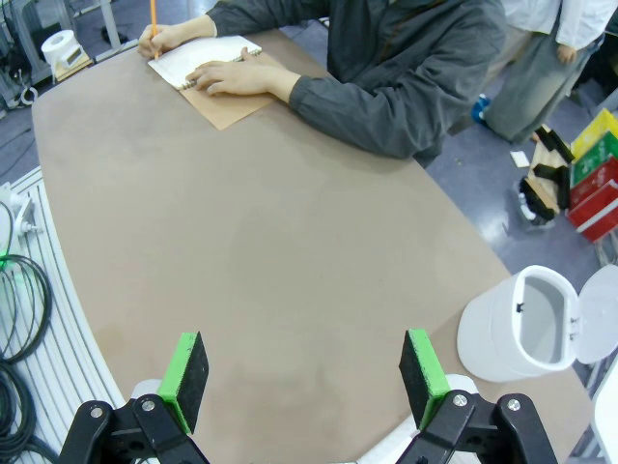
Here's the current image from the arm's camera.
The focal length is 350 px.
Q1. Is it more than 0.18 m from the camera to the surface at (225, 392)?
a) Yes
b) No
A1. a)

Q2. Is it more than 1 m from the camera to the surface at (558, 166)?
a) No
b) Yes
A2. b)

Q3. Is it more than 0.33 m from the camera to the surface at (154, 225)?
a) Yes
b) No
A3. a)

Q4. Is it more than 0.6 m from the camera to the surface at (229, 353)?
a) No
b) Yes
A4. a)

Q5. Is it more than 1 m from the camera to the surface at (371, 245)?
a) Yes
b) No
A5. b)

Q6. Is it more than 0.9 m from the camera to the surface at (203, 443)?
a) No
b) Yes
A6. a)

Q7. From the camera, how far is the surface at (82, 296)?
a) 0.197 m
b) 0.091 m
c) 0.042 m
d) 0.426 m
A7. d)

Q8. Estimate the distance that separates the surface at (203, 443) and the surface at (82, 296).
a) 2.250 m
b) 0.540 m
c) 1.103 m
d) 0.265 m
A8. d)

